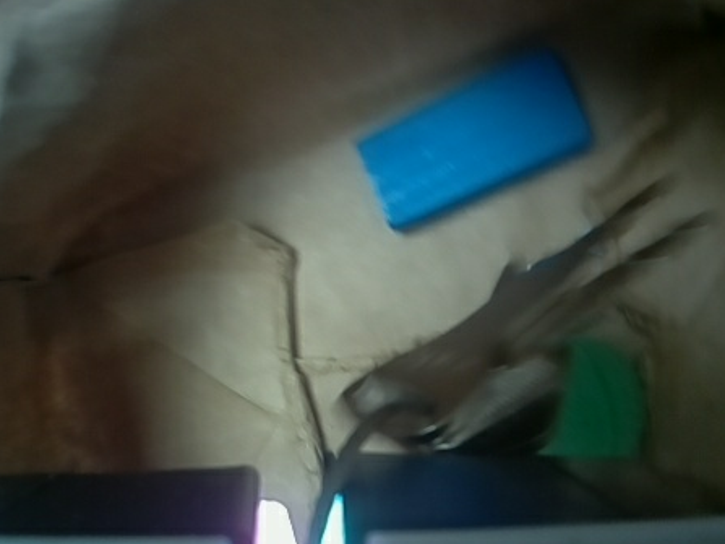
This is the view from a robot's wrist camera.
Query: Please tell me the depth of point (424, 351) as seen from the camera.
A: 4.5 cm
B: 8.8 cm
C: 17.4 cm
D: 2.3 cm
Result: C: 17.4 cm
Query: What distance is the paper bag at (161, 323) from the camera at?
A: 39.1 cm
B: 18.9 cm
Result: B: 18.9 cm
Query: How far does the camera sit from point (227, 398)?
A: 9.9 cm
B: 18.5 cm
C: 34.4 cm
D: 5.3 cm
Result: B: 18.5 cm
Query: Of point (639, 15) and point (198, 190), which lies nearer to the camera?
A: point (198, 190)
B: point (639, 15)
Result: B: point (639, 15)
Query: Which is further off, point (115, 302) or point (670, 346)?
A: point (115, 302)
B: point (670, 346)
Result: A: point (115, 302)
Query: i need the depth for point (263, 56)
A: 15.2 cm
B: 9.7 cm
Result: A: 15.2 cm
